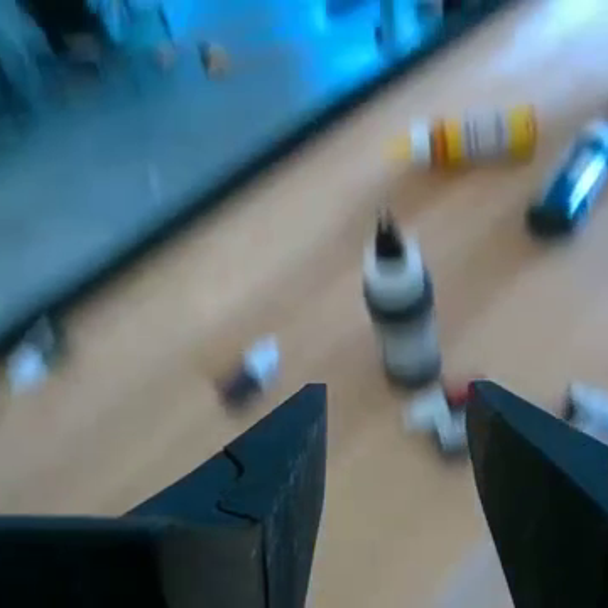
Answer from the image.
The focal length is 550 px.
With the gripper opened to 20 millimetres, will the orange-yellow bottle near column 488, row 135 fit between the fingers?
Nope
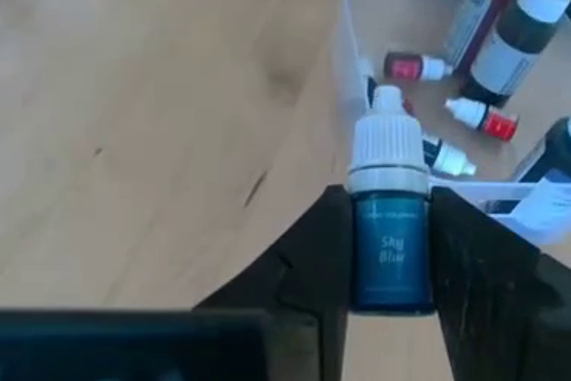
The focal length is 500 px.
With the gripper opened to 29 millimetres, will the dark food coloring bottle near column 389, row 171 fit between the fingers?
Yep
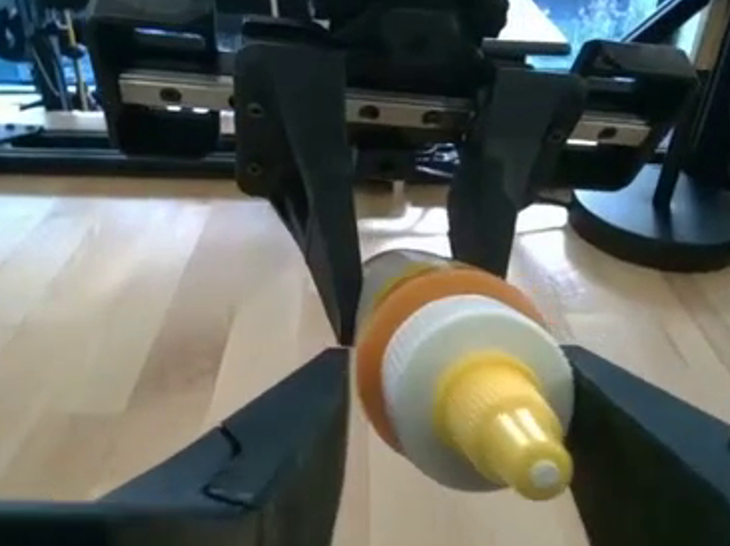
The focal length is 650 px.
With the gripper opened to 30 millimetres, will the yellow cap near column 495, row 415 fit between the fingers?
Yep
